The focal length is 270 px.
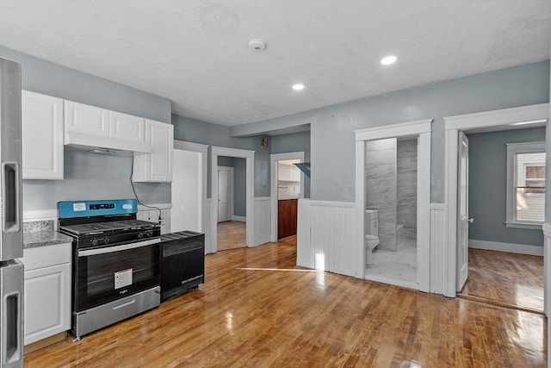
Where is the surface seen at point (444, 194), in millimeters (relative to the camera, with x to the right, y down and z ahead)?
(2018, 123, 3197)

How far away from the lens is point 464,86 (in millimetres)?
3076

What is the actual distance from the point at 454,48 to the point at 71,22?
3.21m

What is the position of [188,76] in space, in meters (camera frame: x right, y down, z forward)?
(-0.98, -1.22, 3.03)

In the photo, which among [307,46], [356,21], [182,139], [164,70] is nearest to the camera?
[356,21]

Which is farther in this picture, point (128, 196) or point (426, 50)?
point (128, 196)

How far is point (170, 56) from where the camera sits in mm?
2578

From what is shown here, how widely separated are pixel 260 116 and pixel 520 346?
4.29m

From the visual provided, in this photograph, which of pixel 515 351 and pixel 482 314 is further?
pixel 482 314

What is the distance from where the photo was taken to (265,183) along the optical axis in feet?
20.0

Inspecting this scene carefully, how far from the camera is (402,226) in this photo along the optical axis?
20.2 feet

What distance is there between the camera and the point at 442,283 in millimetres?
3205

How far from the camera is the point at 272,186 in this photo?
6.16 meters

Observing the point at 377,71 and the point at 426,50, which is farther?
the point at 377,71

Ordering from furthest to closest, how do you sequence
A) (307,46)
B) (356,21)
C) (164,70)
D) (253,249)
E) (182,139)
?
(253,249), (182,139), (164,70), (307,46), (356,21)

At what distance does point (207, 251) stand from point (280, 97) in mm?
3110

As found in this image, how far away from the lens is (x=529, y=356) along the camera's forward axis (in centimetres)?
209

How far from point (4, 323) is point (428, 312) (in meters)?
3.27

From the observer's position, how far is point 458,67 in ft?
9.27

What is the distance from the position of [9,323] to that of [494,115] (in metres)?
4.05

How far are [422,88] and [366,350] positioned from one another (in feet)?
9.85

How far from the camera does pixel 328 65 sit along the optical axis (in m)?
2.79

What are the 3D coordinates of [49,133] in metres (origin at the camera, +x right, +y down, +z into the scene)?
(-2.04, -0.46, 2.42)
